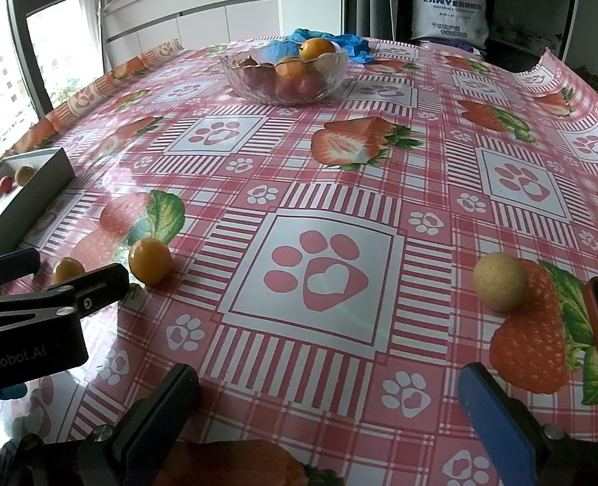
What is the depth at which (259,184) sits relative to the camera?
19.2 centimetres

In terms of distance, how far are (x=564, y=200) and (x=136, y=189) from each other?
32.8 cm

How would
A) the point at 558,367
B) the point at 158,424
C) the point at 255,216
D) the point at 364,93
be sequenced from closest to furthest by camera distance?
the point at 158,424 < the point at 558,367 < the point at 255,216 < the point at 364,93

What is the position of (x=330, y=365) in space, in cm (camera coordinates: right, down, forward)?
(1.2, 4.7, 11.0)

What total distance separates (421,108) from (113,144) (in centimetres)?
32.1

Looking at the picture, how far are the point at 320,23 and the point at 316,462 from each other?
1367 mm

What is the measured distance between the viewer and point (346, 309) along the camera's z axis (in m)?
0.126

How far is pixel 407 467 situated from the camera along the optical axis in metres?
0.081

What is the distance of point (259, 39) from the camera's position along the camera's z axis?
0.555 m

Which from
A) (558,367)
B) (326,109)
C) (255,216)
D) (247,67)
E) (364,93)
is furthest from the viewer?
(364,93)

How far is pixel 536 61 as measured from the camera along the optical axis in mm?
1028

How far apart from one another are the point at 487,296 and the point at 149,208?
0.203 metres

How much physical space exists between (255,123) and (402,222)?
0.163 metres

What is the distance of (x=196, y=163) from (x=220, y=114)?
9.4cm

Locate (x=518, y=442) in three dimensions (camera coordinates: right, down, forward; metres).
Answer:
(0.056, 0.050, 0.051)

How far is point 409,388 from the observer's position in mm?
101

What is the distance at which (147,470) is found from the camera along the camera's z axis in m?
0.059

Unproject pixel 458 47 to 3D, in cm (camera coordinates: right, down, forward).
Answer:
(60.9, -82.0, 93.1)

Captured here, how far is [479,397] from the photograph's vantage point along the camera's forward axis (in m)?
0.078

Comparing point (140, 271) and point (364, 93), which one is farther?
point (364, 93)

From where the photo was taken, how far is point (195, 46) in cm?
130.8

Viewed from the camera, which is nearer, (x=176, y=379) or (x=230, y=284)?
(x=176, y=379)
